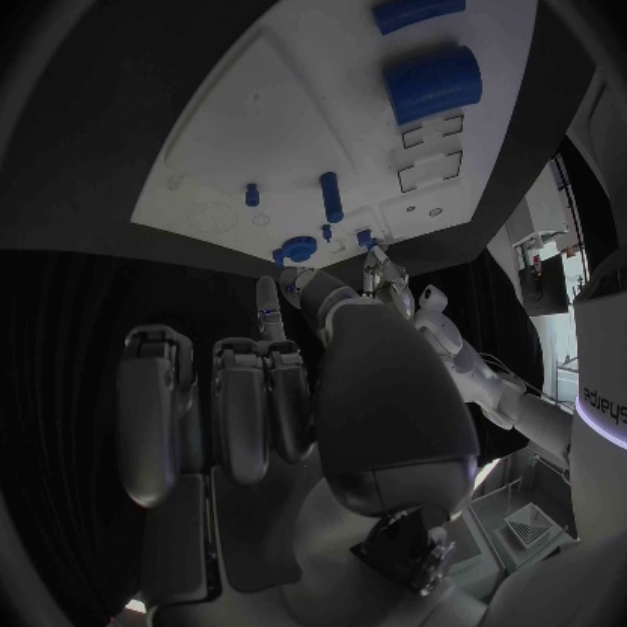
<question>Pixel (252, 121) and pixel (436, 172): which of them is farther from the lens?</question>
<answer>pixel (436, 172)</answer>
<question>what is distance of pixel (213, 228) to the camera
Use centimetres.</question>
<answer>24.2</answer>
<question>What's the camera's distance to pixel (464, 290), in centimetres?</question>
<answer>115.7</answer>
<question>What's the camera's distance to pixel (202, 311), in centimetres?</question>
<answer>73.5</answer>
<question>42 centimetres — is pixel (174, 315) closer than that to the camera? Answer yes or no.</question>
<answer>No.</answer>
